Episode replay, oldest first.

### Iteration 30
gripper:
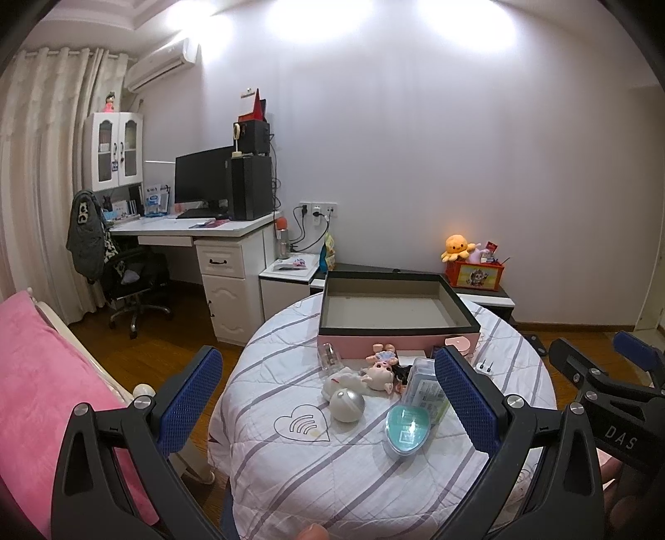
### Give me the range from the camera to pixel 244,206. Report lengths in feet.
4.4

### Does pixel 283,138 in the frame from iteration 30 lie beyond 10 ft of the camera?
no


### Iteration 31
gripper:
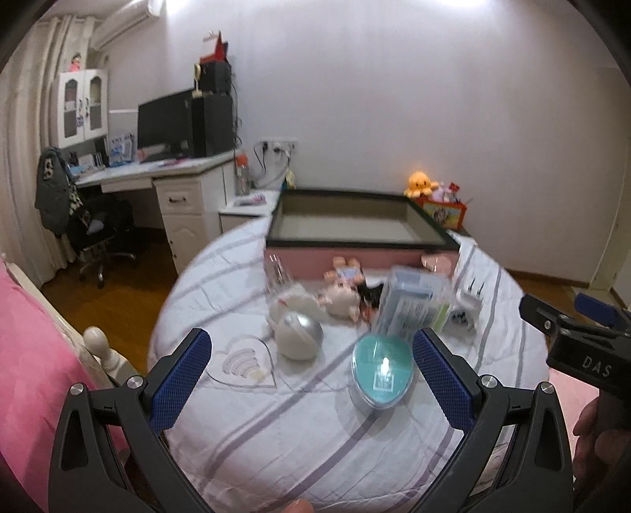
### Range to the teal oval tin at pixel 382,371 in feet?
0.6

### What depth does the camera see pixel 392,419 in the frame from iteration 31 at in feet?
0.5

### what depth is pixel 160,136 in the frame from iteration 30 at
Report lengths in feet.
5.4


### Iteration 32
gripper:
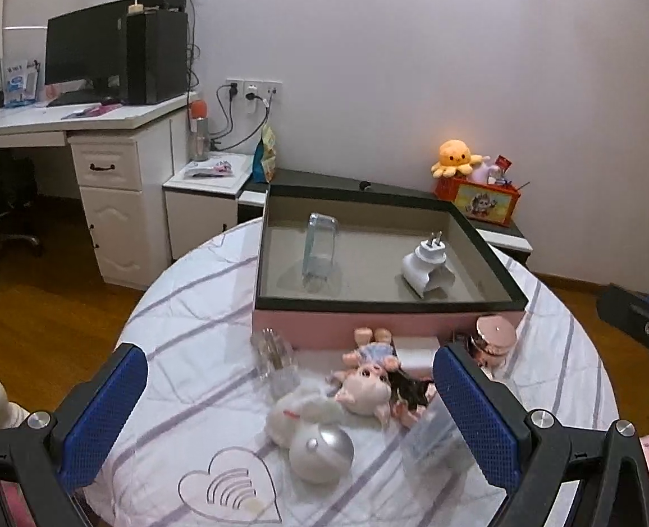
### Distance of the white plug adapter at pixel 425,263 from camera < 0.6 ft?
no


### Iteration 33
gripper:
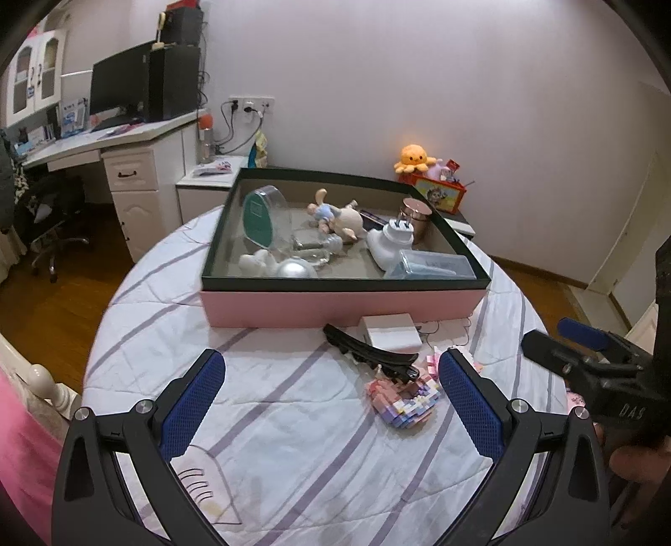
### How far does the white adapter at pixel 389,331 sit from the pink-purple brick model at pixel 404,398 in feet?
0.2

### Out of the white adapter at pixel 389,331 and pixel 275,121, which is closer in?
white adapter at pixel 389,331


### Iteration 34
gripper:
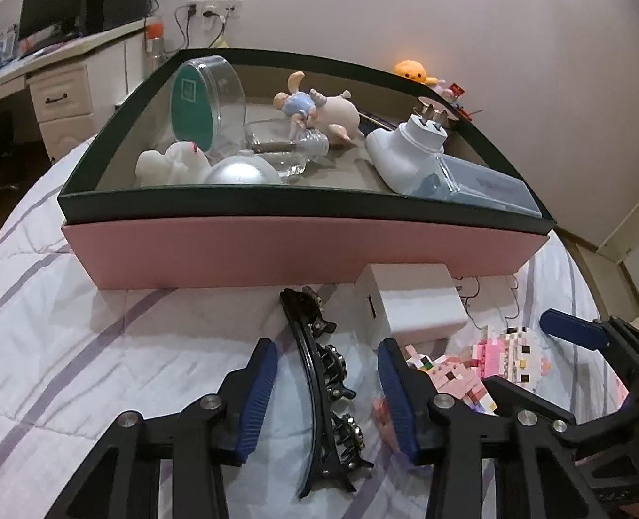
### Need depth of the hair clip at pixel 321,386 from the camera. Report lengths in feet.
0.4

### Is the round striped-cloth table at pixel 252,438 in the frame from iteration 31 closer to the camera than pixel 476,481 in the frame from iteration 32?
yes

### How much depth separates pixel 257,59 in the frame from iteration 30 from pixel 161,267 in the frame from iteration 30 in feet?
1.2

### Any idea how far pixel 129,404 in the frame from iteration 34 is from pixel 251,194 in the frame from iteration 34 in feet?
0.3

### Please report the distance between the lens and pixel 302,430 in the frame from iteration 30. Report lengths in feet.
0.9

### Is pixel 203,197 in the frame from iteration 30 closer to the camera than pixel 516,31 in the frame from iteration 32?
no

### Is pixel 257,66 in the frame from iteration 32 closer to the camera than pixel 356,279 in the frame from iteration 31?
no

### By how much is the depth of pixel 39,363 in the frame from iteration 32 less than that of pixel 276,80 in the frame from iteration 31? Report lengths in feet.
0.9

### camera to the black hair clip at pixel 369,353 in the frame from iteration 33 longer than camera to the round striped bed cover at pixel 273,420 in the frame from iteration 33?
yes

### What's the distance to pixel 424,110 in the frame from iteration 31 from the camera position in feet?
3.7

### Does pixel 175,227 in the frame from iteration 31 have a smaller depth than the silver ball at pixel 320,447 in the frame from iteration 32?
no

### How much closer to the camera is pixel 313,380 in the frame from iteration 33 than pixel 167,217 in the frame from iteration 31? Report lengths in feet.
3.1

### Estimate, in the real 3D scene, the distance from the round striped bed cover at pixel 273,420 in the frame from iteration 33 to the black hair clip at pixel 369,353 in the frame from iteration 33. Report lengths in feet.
0.3

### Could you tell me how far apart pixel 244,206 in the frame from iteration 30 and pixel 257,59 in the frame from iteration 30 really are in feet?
3.7

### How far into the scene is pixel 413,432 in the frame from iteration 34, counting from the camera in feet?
0.2

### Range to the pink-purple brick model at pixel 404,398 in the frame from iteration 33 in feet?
0.6

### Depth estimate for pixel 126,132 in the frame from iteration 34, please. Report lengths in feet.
0.4

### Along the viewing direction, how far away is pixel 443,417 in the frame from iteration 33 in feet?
0.6

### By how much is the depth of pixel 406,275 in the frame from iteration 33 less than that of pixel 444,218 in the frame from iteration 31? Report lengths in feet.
3.4

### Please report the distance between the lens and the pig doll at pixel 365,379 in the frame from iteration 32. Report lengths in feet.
0.8

